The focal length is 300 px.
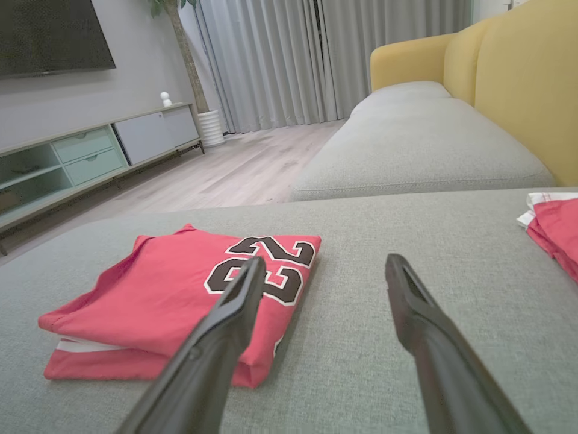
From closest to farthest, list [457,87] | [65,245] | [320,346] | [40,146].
[320,346]
[65,245]
[457,87]
[40,146]

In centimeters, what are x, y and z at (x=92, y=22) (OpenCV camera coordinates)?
(-150.8, -149.4, 248.3)

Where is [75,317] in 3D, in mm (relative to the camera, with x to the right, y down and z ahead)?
(-178, 84, 256)

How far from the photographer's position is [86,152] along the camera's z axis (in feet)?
6.977

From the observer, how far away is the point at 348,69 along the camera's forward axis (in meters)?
3.437

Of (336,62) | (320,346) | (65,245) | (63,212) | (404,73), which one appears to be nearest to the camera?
(320,346)

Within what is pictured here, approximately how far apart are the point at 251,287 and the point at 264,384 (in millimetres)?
137

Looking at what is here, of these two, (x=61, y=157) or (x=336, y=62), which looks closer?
(x=61, y=157)

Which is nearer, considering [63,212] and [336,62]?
[63,212]

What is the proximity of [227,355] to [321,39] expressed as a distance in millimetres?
3908

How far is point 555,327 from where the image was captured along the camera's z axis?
174 millimetres

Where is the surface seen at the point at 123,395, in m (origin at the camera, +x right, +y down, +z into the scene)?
(-0.122, 0.130, 0.217)

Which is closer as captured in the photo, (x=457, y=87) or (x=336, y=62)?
(x=457, y=87)

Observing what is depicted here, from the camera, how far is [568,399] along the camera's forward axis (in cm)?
13.7

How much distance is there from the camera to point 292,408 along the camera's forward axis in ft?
0.575

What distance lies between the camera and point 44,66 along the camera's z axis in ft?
7.057

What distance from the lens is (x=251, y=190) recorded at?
71.82 inches

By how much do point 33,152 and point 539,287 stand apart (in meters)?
2.455

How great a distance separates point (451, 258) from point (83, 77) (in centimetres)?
304.2

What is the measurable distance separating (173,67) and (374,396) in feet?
12.653

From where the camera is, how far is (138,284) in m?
0.283

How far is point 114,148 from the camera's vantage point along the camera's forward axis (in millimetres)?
2312

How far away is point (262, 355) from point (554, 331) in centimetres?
19.6
